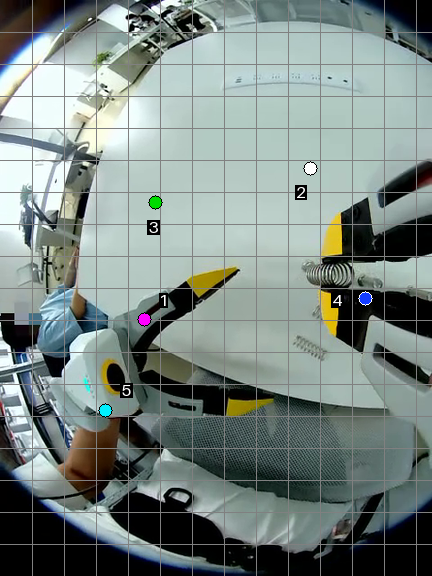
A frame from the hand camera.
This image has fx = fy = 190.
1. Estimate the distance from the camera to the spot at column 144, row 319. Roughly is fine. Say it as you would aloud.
sixteen centimetres
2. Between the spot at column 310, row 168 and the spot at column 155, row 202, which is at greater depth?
the spot at column 155, row 202
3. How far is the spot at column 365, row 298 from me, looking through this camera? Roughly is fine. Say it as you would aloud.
six centimetres
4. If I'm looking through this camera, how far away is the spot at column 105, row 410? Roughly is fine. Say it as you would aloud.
nine centimetres
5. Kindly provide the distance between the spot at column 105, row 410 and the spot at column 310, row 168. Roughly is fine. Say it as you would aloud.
thirty-five centimetres
